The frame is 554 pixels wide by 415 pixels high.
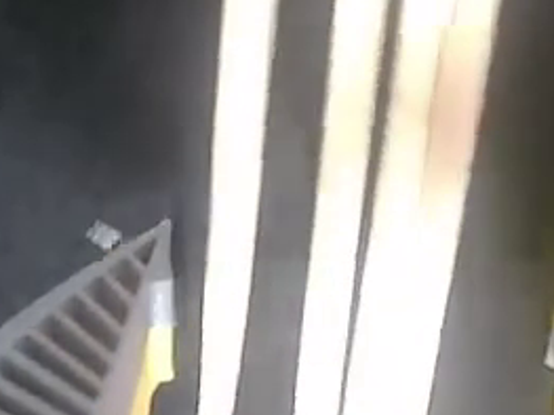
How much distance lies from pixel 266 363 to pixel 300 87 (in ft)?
0.146

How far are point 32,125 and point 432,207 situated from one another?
5.8 centimetres

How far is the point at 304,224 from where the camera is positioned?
13.8 centimetres

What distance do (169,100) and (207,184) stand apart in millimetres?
13

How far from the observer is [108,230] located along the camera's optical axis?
0.141m

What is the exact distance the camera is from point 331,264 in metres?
0.140

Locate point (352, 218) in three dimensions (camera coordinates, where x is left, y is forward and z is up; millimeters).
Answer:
(-11, 137, -1)

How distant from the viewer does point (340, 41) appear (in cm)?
12.6

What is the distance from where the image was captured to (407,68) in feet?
0.414

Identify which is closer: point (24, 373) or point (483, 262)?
point (24, 373)

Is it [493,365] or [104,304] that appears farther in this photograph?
[493,365]

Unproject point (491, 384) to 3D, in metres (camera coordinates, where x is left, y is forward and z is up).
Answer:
(-0.032, 0.146, -0.026)

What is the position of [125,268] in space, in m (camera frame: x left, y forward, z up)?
(0.019, 0.119, -0.007)

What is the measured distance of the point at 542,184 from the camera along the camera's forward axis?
0.132m

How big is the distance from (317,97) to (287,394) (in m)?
0.048

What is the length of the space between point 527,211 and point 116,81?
6.0 cm

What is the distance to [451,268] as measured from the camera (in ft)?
0.455

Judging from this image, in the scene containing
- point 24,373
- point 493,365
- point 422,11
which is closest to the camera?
point 24,373

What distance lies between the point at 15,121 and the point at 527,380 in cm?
8.4

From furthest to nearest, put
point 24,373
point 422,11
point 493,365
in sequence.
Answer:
point 493,365 → point 422,11 → point 24,373

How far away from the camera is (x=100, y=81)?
0.132 meters

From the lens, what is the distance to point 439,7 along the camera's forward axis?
4.82 inches
